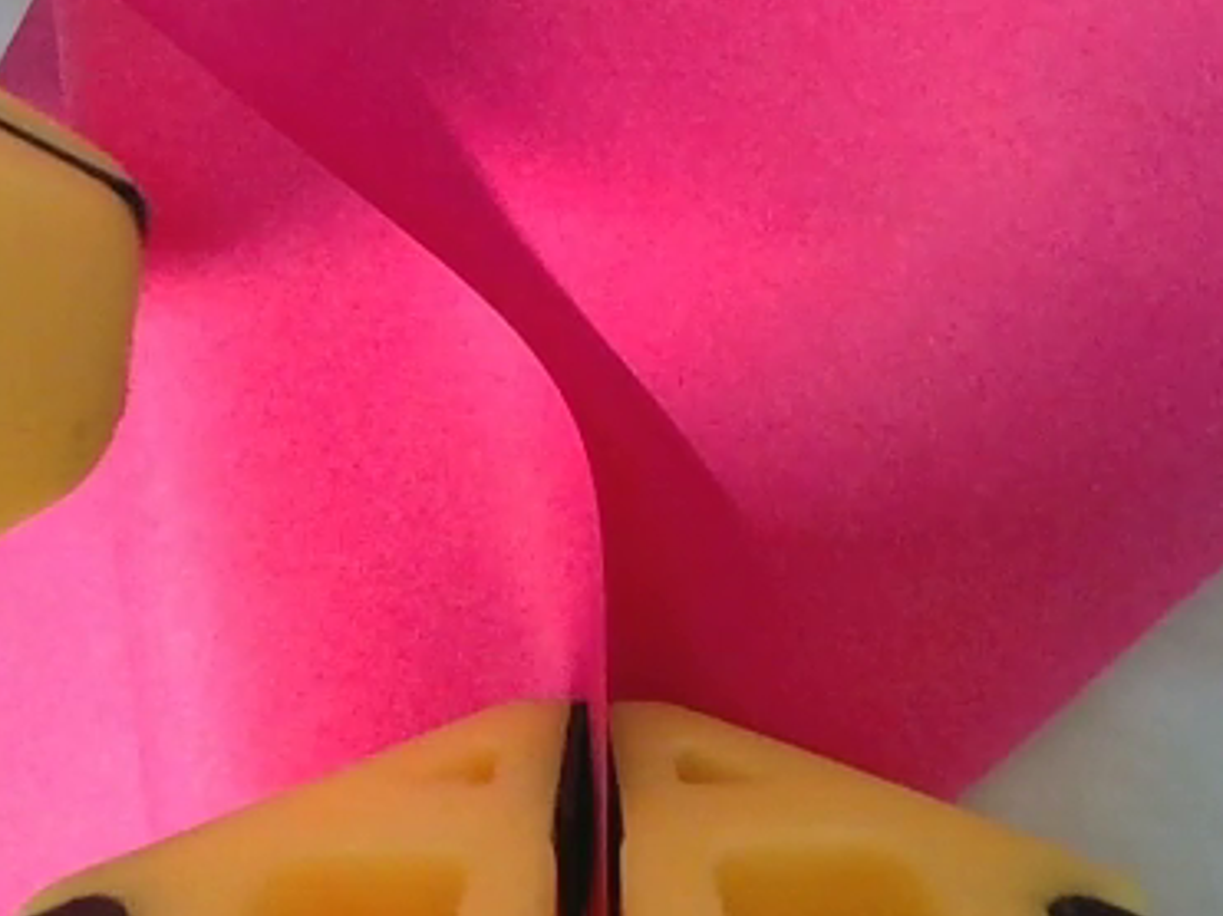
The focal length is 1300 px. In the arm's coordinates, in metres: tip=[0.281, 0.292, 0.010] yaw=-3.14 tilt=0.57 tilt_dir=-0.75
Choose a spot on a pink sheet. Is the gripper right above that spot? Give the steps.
Pink sheet: at (845, 34)
Where the gripper would land: (596, 760)
Offset right in the image ≈ 0.018 m
Offset up in the image ≈ 0.051 m
Image right, in the arm's axes = (cos(yaw), sin(yaw)) = (cos(-3.14), sin(-3.14)) = (-1.000, -0.002)
Image up, in the arm's axes = (-sin(yaw), cos(yaw)) = (0.002, -1.000)
Move = offset right × image right + offset up × image up = 0.018 × (-1.000, -0.002) + 0.051 × (0.002, -1.000) = (-0.018, -0.051) m
Goal = tip + move = (0.281, 0.292) + (-0.018, -0.051) = (0.263, 0.241) m
Distance to move = √((-0.018)² + (-0.051)²) = 0.054 m
Lined up (within 0.02 m)? 0.054 ≥ 0.02, so no
